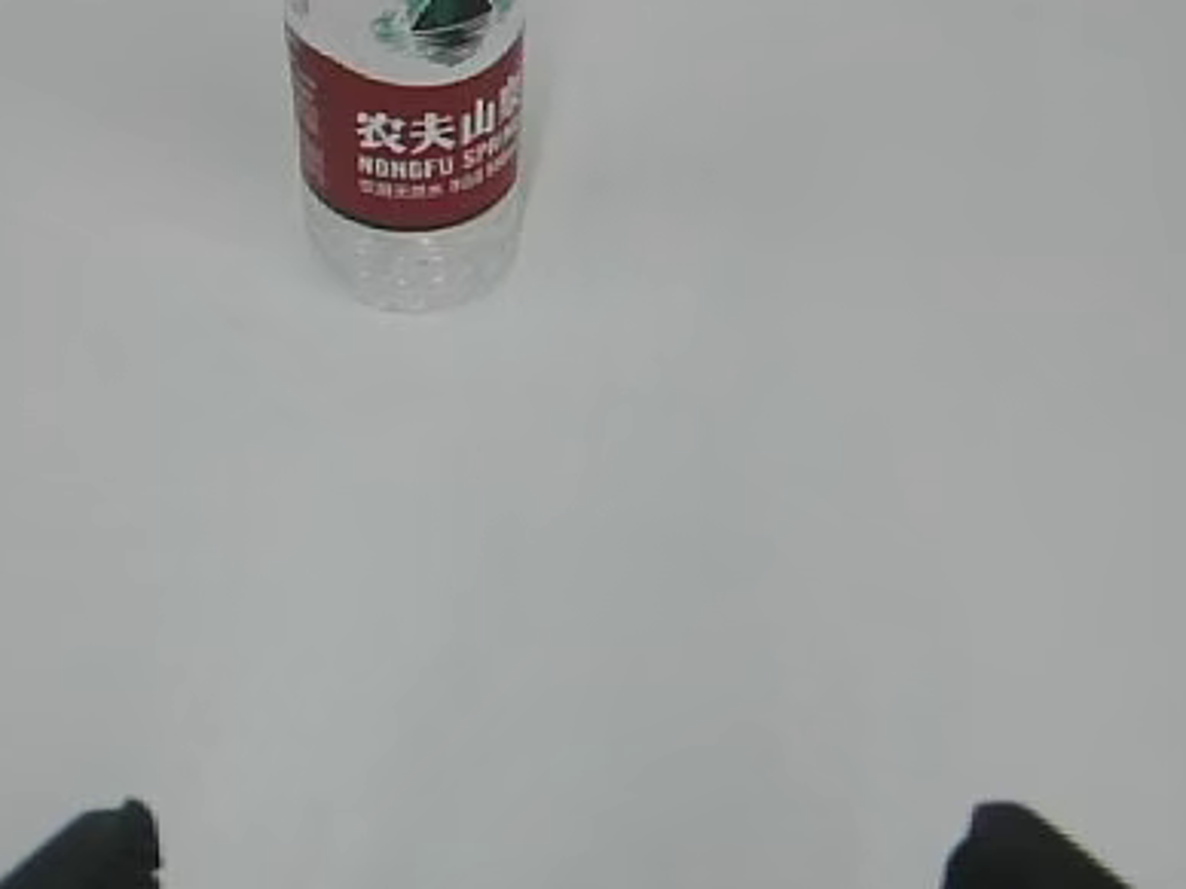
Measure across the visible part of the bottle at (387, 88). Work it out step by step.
Actual size ≈ 6.0 cm
Edges: (294, 88), (521, 88)
Apparent size = 521 - 294 = 227 px
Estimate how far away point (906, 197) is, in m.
0.492
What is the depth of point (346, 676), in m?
0.378
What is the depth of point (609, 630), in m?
0.391
